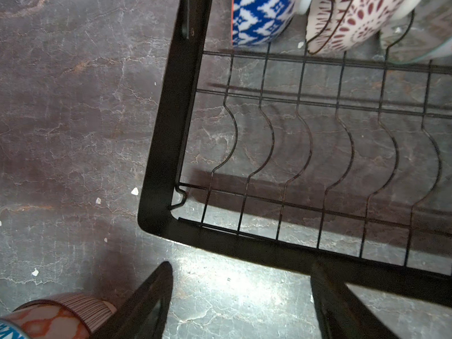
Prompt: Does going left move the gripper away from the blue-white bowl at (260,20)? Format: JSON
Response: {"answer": true}

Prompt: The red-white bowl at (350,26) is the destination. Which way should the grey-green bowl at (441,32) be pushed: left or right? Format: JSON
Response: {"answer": "left"}

